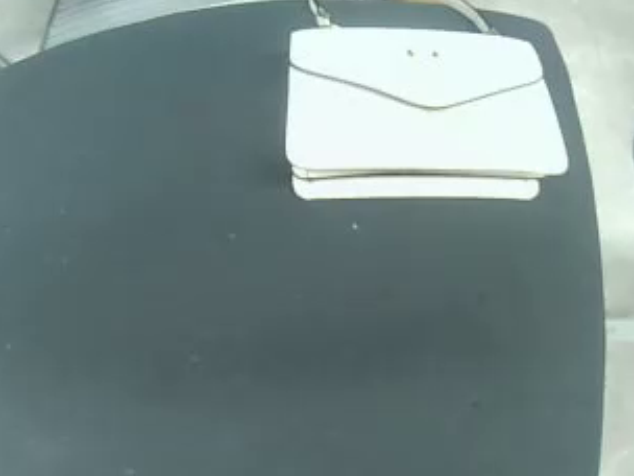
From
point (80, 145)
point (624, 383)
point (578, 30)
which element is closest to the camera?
point (80, 145)

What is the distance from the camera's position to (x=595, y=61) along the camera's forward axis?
48.42 inches

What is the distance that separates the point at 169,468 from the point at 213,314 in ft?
0.431

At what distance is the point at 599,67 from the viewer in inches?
48.29

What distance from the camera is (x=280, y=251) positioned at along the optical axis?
13.22 inches

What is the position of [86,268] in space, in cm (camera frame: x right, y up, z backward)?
(-19.6, -1.7, -34.1)

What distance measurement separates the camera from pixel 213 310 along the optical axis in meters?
0.329

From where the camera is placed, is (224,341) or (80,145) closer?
(224,341)

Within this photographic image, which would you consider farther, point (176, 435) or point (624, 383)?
point (624, 383)

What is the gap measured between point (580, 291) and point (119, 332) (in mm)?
384

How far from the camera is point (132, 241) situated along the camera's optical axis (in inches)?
13.52

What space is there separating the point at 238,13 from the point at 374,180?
0.727 feet

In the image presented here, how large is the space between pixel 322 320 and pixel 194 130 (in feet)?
0.632

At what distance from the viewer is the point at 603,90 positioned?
1.210 metres

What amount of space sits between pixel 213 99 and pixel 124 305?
0.190 metres

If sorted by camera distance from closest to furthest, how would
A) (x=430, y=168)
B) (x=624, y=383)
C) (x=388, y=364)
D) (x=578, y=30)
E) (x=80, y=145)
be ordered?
(x=430, y=168) → (x=388, y=364) → (x=80, y=145) → (x=624, y=383) → (x=578, y=30)

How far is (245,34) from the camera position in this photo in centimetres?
38.1

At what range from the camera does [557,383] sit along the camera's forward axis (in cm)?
30.6

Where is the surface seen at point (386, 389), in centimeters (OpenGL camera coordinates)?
(5.2, -11.2, -31.1)

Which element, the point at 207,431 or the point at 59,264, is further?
the point at 59,264

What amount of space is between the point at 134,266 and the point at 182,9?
3.550 ft

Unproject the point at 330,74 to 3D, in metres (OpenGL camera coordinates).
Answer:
(0.008, 0.117, -0.297)

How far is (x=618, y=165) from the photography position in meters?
1.157
